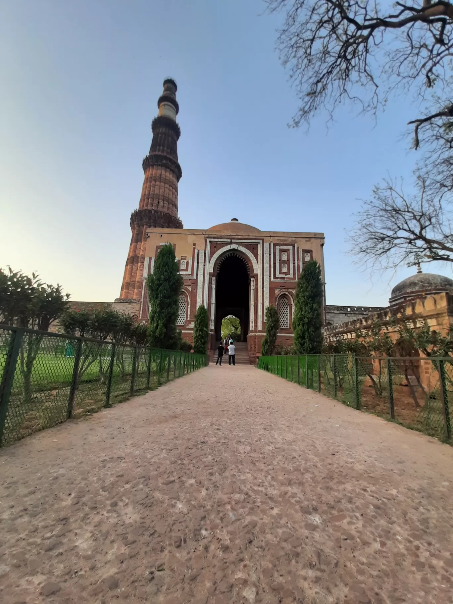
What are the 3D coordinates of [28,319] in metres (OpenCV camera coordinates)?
(-3.76, 0.32, 5.62)

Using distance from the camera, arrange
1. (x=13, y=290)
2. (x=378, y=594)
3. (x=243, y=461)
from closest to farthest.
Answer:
(x=378, y=594) < (x=243, y=461) < (x=13, y=290)

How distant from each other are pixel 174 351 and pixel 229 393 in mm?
3151

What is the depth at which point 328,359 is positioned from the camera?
21.4 feet

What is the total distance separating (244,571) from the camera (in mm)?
1291

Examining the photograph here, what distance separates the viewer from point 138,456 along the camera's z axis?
249 centimetres

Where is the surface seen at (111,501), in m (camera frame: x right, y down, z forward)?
(-0.69, 1.19, 1.77)

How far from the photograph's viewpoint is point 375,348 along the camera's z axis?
7.25 meters

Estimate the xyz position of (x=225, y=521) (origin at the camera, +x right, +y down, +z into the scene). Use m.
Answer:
(0.00, 1.21, 1.64)

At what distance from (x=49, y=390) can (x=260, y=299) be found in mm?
20987

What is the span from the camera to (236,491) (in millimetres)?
1969

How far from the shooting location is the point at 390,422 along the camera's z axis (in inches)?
168

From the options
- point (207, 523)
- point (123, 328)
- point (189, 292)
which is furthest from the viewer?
point (189, 292)

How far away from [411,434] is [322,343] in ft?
34.5

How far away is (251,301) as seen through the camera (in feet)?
78.2

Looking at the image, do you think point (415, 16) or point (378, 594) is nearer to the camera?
point (378, 594)

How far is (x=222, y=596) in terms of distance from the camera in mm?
1152

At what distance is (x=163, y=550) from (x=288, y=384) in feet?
25.4

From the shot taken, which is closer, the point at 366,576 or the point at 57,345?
the point at 366,576

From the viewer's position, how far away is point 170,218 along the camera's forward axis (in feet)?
112

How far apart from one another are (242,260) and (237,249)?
2.19m

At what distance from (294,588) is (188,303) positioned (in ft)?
73.8

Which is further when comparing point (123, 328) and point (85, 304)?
point (85, 304)
